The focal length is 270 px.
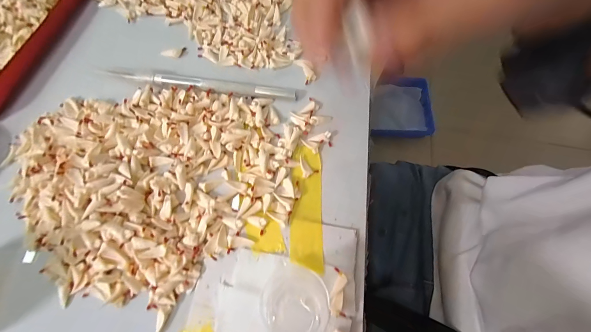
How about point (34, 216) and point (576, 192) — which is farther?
point (576, 192)

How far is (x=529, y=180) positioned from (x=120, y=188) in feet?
1.067

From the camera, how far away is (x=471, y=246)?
0.277 meters

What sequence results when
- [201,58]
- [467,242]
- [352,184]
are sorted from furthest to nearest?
1. [467,242]
2. [201,58]
3. [352,184]

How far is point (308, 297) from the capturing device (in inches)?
4.81

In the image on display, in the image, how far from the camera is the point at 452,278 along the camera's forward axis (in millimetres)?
278

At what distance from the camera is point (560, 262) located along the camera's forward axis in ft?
0.602

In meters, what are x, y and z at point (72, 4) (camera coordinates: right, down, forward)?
(-0.182, -0.133, 0.224)

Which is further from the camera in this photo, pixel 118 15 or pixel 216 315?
pixel 118 15

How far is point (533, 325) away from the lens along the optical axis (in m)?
0.202

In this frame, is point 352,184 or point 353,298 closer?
point 353,298

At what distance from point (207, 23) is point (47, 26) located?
12.3 cm

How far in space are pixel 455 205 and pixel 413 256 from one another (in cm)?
7.5

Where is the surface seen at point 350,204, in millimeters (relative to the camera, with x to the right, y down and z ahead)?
(36, 25, 180)

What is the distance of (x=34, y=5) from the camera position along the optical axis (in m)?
0.208

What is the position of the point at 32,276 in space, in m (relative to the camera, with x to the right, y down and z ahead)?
(-0.173, 0.073, 0.180)

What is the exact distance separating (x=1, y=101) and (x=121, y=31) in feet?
0.318

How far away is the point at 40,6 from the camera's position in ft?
0.690

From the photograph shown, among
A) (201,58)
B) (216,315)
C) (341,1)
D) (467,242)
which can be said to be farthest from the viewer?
(467,242)

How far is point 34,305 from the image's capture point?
0.171 meters

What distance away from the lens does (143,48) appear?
8.51 inches

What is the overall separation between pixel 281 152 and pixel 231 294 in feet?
0.296

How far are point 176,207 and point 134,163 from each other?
0.128ft
